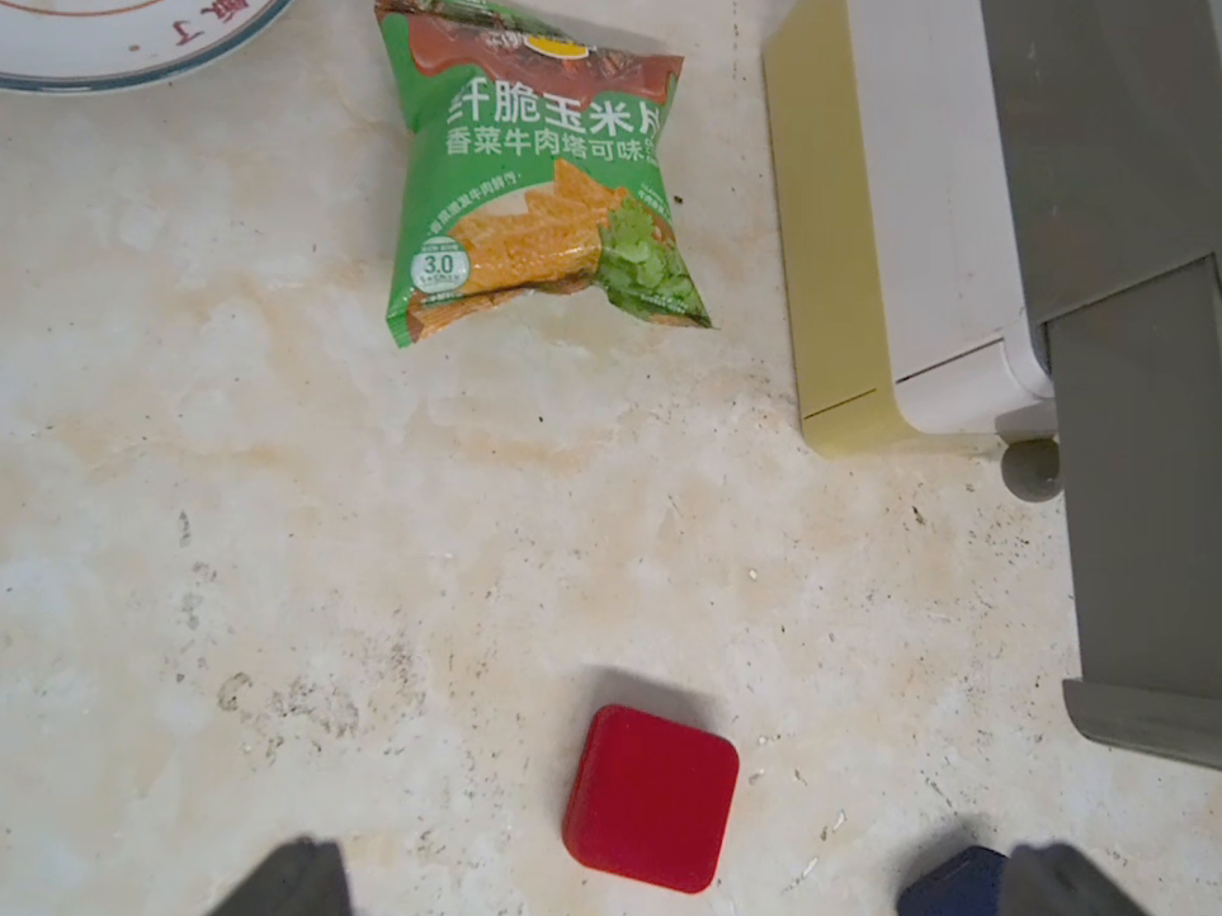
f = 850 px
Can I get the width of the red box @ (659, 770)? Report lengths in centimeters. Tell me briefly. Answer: Looks like 6.0 centimetres.
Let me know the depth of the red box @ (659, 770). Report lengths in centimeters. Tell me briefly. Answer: Somewhere near 31.8 centimetres.
